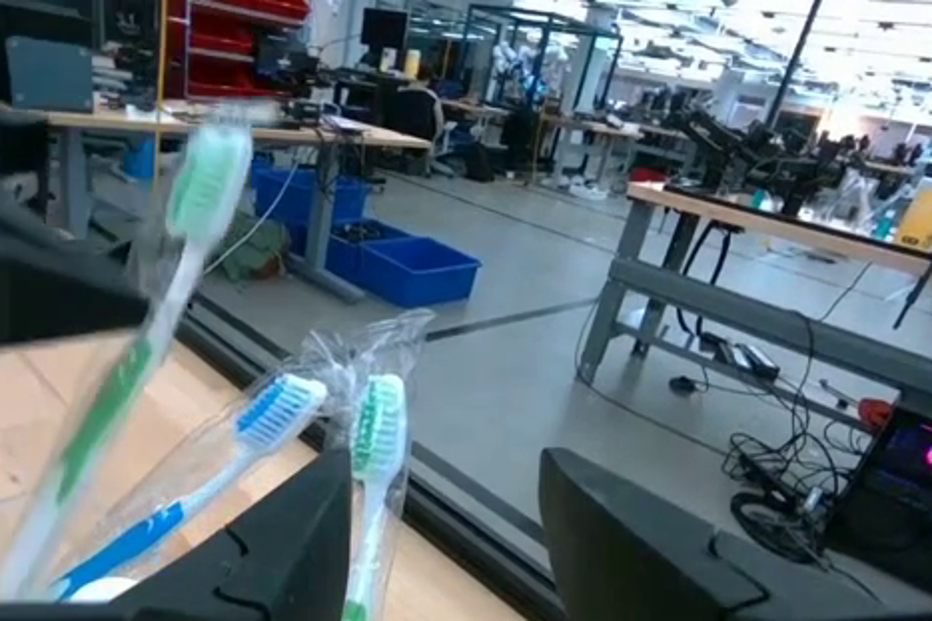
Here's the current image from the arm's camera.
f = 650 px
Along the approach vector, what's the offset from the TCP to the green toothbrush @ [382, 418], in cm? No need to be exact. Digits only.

7

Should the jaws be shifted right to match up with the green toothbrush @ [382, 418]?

nope

